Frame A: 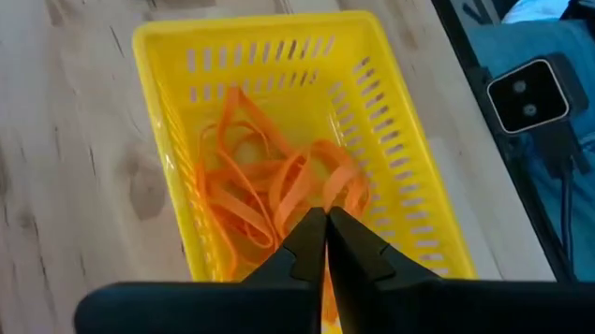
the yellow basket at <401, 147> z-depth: 6.0 inches
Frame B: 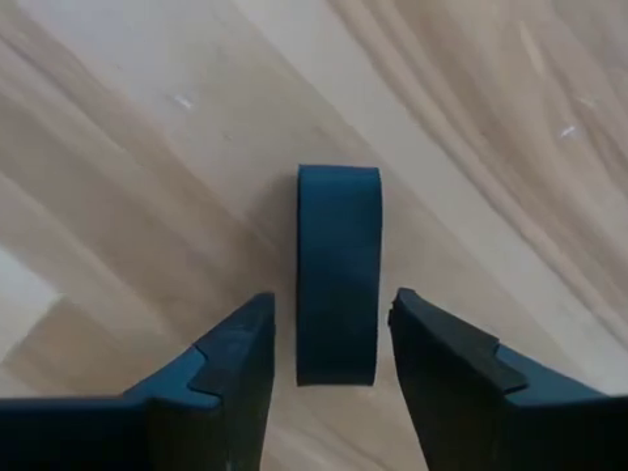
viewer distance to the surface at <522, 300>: 4.8 inches
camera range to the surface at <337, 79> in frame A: 7.1 inches
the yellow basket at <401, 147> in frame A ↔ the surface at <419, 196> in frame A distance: 1.0 inches
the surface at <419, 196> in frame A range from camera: 5.9 inches
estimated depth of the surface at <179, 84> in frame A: 5.6 inches
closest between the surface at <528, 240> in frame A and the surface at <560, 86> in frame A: the surface at <560, 86> in frame A
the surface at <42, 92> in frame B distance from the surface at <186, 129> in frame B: 1.4 inches
